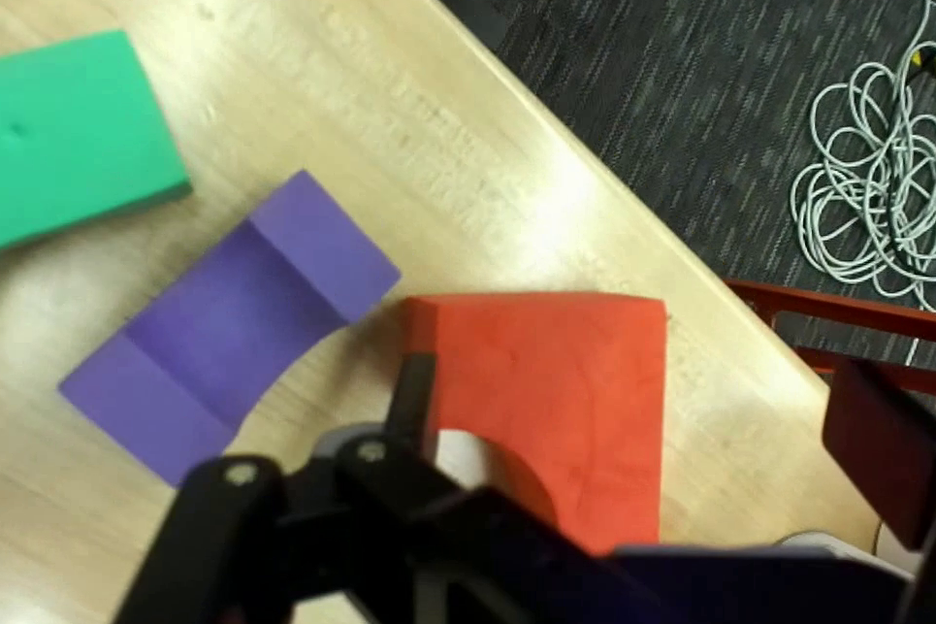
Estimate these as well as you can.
1. Imagine looking back at the camera from the far side of the scene. Would the green arch block seen at (x=20, y=148) be on your right or left compared to the purple notched block seen at (x=234, y=314)?
a) left
b) right
b) right
2. In a NumPy image array indexed as img[row, col] with row 0 at the top, is the row index of the curved cutout larger than that of the green arch block seen at (x=20, y=148)?
a) yes
b) no
a) yes
3. If one person said the curved cutout is left of the green arch block seen at (x=20, y=148) and another said the green arch block seen at (x=20, y=148) is left of the curved cutout, which claim would be wrong, the first claim or the second claim?
a) the second claim
b) the first claim
b) the first claim
4. If this photo were rotated 90 degrees counterclockwise, would the curved cutout end up below or above the purple notched block seen at (x=234, y=314)?
a) above
b) below
a) above
5. Turn the image a quarter turn anticlockwise: which of the curved cutout or the green arch block seen at (x=20, y=148) is then nearer the right-hand edge?
a) the green arch block
b) the curved cutout
b) the curved cutout
